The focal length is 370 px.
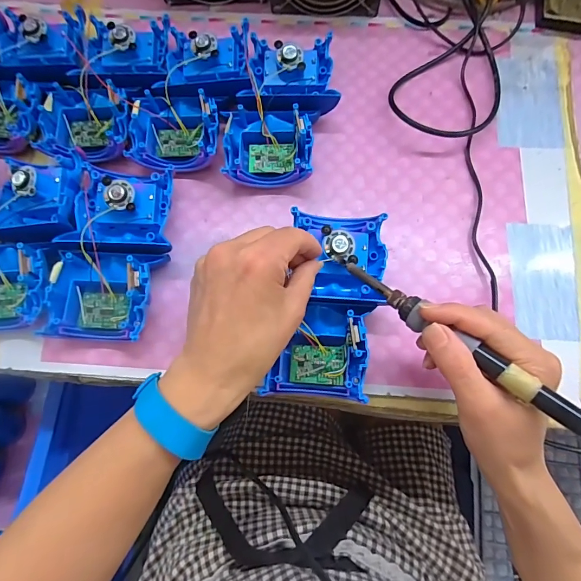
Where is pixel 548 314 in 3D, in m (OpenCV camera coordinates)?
(0.225, 0.020, 0.325)

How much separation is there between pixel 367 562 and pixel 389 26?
56.0cm

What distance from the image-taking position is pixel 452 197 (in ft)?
1.171

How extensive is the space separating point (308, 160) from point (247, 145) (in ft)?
0.212

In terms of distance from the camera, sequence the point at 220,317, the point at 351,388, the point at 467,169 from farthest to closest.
the point at 467,169
the point at 351,388
the point at 220,317

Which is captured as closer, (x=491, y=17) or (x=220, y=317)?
(x=220, y=317)

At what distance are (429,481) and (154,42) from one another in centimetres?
60.5

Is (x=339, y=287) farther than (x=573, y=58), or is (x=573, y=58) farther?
(x=573, y=58)

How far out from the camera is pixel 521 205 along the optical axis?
1.166 ft

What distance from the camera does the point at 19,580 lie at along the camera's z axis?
0.673 feet

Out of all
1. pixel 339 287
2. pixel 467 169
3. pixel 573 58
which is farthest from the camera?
pixel 573 58

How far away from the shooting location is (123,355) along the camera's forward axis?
33.0 centimetres

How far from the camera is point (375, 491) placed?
46.0cm

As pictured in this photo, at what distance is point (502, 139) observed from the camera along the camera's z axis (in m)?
0.375

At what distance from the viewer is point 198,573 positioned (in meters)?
0.363

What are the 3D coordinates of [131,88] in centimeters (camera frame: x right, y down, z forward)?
(-15.9, -20.3, 37.5)

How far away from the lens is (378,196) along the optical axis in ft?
1.183

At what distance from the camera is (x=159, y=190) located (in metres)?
0.343

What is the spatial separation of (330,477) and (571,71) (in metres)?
0.536

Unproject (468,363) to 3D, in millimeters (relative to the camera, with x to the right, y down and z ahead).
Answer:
(107, 44, 224)

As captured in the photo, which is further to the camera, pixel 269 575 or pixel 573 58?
pixel 573 58

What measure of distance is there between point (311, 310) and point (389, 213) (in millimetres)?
124

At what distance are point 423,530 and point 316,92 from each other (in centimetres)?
49.5
